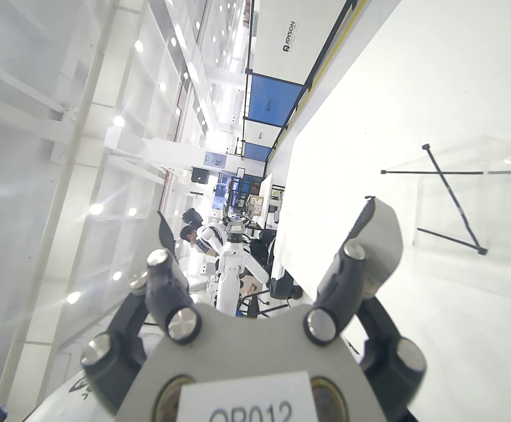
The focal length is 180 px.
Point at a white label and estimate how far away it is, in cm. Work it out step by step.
Location: (282, 397)
Edges: (180, 396), (312, 396)
Size in pixels = 312 - 180 = 132 px
Physical size ≈ 3.3 cm
Depth = focal length × physical size / size in pixels = 180 × 3.3 / 132 = 4.5 cm
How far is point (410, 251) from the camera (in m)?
0.216
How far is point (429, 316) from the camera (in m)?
0.182
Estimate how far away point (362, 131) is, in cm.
35.4
